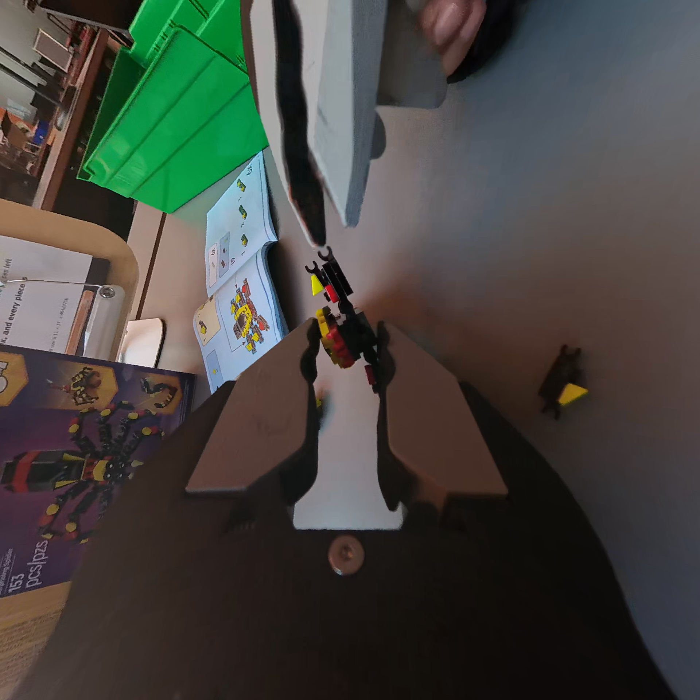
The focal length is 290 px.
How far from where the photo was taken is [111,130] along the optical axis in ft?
0.940

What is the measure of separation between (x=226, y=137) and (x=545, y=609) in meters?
0.384

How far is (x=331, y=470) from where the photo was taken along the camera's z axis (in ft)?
0.554

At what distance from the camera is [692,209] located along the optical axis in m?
0.103

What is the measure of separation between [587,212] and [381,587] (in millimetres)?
153

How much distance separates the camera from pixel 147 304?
413mm

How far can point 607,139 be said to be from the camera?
0.403ft

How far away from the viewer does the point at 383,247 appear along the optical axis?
18.2cm

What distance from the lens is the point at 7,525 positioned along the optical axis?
6.86 inches

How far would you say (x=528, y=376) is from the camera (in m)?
0.122

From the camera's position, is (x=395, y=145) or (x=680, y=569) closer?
(x=680, y=569)

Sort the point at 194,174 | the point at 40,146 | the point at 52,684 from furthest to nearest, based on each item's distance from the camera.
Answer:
1. the point at 40,146
2. the point at 194,174
3. the point at 52,684

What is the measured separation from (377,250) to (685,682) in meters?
0.201

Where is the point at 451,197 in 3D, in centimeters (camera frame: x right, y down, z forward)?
(5.6, -8.4, 16.1)

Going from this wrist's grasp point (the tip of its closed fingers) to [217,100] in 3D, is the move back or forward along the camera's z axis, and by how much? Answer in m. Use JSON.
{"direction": "forward", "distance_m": 0.100}

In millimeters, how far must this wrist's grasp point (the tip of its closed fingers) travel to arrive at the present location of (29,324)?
301

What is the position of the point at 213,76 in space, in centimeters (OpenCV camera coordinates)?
(-10.8, -21.5, 23.1)

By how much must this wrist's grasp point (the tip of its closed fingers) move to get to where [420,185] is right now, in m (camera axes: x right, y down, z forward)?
(0.043, -0.083, 0.023)

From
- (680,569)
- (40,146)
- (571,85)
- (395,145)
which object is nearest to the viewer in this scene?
(680,569)

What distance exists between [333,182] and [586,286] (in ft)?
0.345

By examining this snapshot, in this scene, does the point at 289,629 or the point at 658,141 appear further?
the point at 658,141

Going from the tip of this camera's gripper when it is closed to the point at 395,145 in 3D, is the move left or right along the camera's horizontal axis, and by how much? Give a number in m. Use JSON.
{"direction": "right", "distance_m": 0.031}

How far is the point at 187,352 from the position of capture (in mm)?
306

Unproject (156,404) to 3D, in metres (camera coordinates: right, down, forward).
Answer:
(-0.165, 0.047, 0.250)

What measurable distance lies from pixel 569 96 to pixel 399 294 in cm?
11.7

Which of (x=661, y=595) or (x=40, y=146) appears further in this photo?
(x=40, y=146)
